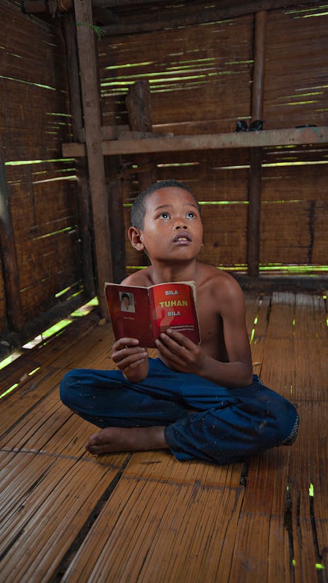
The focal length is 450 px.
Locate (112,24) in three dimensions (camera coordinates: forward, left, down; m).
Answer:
(4.11, 0.47, -2.43)

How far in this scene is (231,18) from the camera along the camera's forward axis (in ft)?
12.8

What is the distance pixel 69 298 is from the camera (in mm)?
4121

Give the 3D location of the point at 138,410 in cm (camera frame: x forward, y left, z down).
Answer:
(197, 11, 52)

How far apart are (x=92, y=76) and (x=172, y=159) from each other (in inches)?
53.8

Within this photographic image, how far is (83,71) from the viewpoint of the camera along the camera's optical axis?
3.20 metres

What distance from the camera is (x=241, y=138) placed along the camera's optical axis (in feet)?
11.2

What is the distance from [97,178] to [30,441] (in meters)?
2.07

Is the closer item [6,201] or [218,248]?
[6,201]

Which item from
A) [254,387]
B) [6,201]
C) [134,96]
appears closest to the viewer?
[254,387]

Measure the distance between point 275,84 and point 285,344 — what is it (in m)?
2.39

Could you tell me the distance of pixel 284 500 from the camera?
1585 mm

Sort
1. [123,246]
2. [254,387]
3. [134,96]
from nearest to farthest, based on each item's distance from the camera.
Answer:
[254,387]
[134,96]
[123,246]

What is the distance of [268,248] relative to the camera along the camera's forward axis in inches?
175

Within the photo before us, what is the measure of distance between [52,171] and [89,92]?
795 mm

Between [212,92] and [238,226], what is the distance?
126 cm

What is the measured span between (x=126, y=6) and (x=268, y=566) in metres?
4.34

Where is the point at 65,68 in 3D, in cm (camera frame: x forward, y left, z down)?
(394, 86, -195)

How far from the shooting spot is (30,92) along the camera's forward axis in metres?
3.42

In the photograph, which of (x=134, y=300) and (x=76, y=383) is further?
(x=76, y=383)

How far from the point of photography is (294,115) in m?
4.01

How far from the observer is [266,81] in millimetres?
4004

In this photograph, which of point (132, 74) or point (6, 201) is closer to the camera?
point (6, 201)
